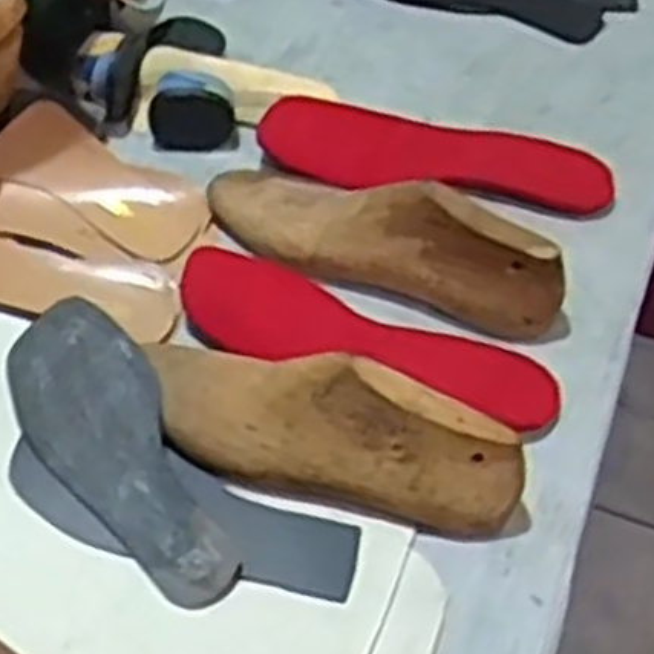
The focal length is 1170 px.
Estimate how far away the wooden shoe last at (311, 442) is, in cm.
65.4
